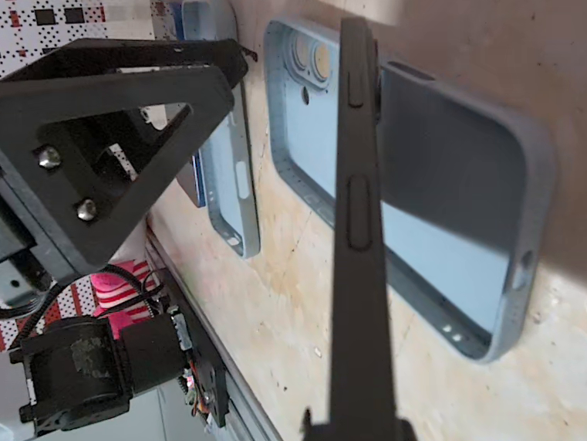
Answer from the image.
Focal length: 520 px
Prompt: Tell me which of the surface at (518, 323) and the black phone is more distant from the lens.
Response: the surface at (518, 323)

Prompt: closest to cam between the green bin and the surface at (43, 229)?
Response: not in the image

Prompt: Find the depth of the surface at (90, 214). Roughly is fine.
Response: around 0.20 m

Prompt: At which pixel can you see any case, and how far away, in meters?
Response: (450, 214), 0.15 m

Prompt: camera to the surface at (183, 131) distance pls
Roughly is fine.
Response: around 0.20 m

